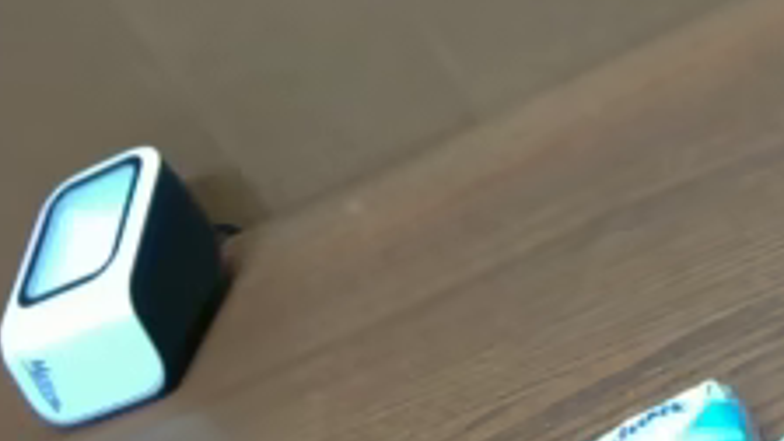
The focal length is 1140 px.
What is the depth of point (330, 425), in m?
0.473
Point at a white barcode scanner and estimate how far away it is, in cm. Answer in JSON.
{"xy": [120, 281], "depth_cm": 56.2}
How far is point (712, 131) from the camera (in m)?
0.515
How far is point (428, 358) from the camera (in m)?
0.479
